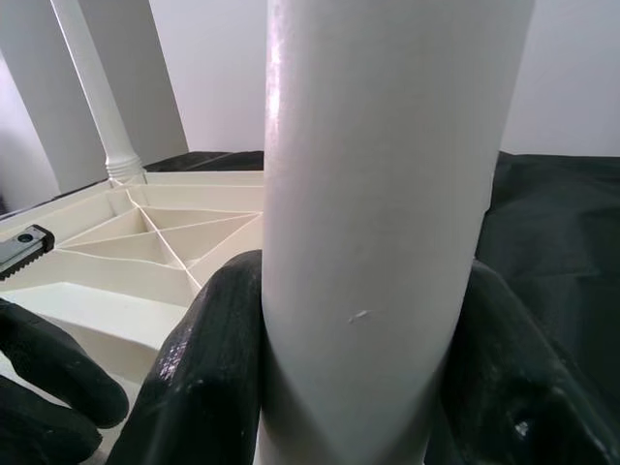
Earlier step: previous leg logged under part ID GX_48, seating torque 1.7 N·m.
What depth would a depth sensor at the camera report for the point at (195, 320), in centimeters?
6.3 centimetres
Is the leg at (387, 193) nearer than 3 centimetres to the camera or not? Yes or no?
No
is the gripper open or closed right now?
It's partly open, with its dark fingers on either side of a thick white cylinder.
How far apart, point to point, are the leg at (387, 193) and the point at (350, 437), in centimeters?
4.1 centimetres
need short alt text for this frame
Wrist view of furniture leg assembly
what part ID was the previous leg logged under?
GX_48
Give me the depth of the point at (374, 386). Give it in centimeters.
6.1 centimetres
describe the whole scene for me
A smooth white cylinder stands upright between two black gripper fingers, filling the middle of the view. Behind it is an off-white ribbed panel with a slim white leg standing at its far corner, and more black fingers show at the lower left. There's dark fabric on the right and pale walls at the back.
